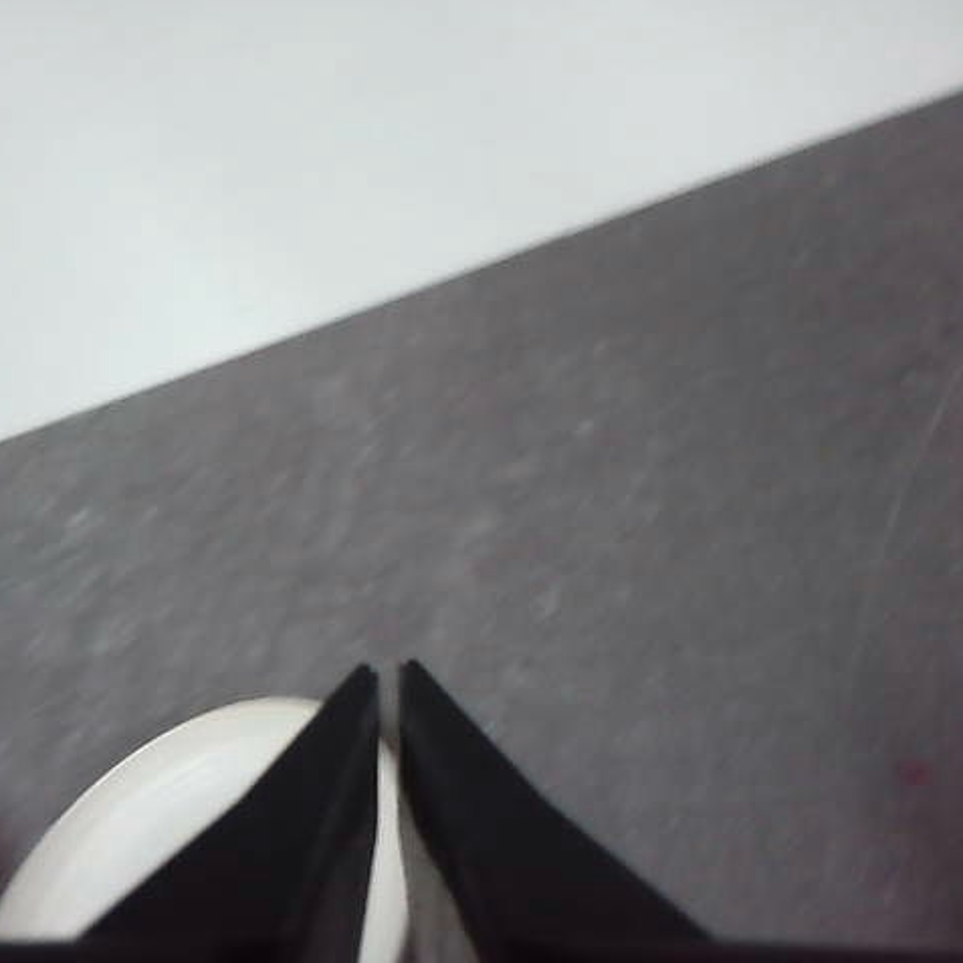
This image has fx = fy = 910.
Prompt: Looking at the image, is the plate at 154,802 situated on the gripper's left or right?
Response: Left, judging by the image.

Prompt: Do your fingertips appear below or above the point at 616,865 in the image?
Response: The fingertips appear above the point at 616,865 in the image.

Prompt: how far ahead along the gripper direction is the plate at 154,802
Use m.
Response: 0.240 m or so.

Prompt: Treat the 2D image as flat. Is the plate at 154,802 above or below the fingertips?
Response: In the 2D image, the plate at 154,802 is below the fingertips.

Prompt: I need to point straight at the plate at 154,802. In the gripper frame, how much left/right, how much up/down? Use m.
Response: Shift 0.108 m left and 0.226 m down.

